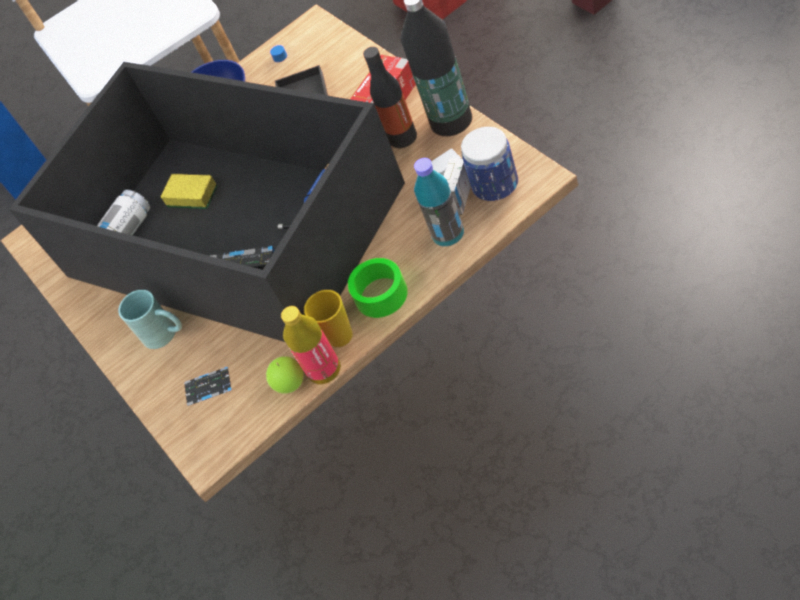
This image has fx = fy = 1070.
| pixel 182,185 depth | 2.19 metres |
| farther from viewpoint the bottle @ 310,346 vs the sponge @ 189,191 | The sponge |
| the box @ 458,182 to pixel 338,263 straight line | 0.27 metres |
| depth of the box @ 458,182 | 1.96 metres |
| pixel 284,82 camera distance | 2.33 metres |
